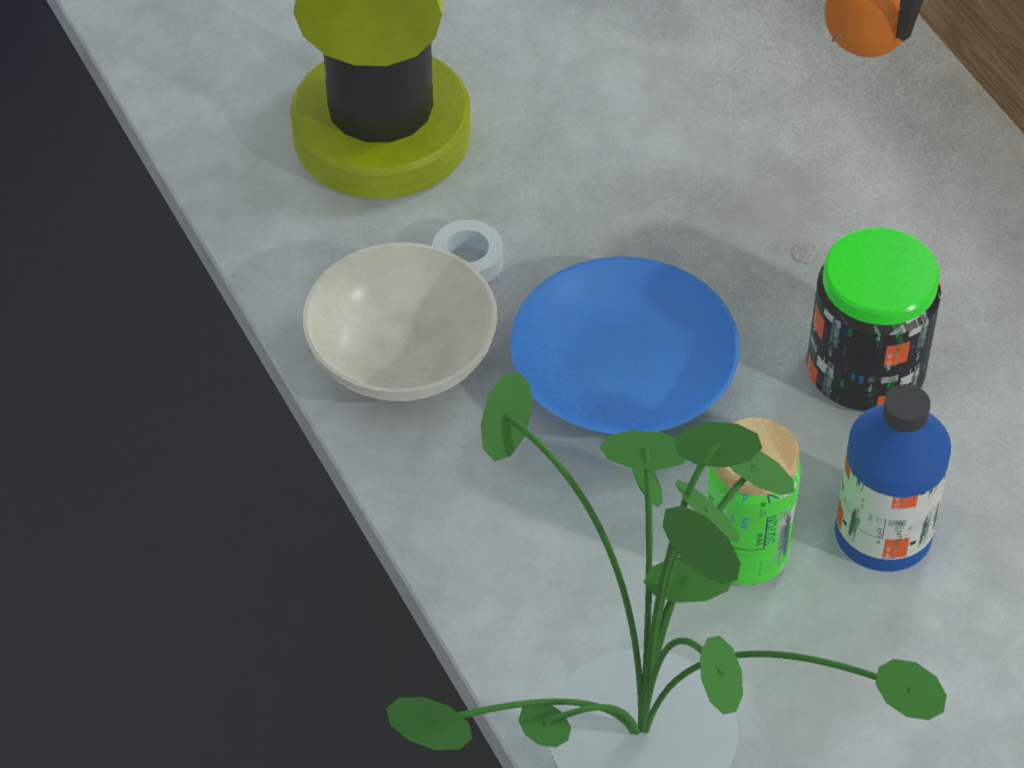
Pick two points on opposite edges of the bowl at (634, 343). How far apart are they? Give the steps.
True size ≈ 16.4 cm
Edges: (511, 352), (738, 337)
Size in pixels = √((738 − 511)² + (352 − 337)²) = 227 px
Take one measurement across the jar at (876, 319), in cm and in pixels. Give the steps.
True size ≈ 8.5 cm
Edges: (813, 309), (934, 329)
Size in pixels = √((934 − 813)² + (329 − 309)²) = 123 px
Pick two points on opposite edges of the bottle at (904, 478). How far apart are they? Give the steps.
True size ≈ 6.6 cm
Edges: (844, 469), (943, 485)
Size in pixels = √((943 − 844)² + (485 − 469)²) = 100 px
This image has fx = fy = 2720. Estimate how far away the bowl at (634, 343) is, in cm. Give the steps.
Distance = focal length × true size ÷ size in pixels = 2720 × 16.4 ÷ 227 = 196.5 cm
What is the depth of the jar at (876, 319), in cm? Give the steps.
Distance = focal length × true size ÷ size in pixels = 2720 × 8.5 ÷ 123 = 188.0 cm
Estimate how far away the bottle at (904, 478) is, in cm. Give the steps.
Distance = focal length × true size ÷ size in pixels = 2720 × 6.6 ÷ 100 = 179.5 cm
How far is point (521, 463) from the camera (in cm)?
192.5
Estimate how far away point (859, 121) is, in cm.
213.2
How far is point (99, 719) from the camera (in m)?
2.59
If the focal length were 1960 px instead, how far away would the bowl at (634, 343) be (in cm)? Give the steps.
Distance = focal length × true size ÷ size in pixels = 1960 × 16.4 ÷ 227 = 141.6 cm
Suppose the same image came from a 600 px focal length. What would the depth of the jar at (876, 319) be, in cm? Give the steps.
Distance = focal length × true size ÷ size in pixels = 600 × 8.5 ÷ 123 = 41.5 cm
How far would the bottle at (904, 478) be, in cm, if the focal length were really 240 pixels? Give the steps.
Distance = focal length × true size ÷ size in pixels = 240 × 6.6 ÷ 100 = 15.8 cm
